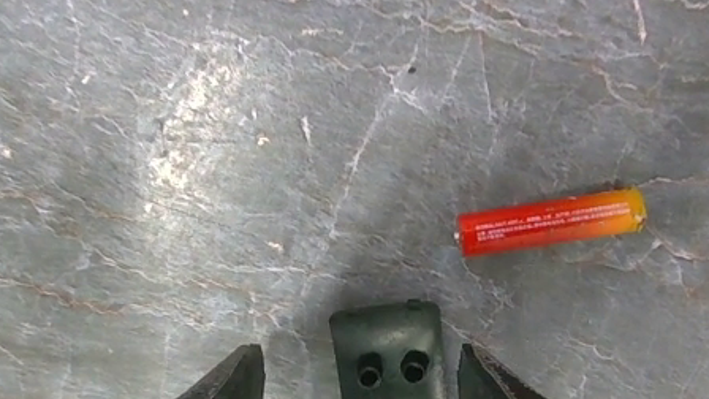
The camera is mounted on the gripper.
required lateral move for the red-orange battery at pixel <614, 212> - Right.
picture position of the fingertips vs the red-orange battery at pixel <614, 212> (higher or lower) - Lower.
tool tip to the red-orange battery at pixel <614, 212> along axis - 0.021 m.
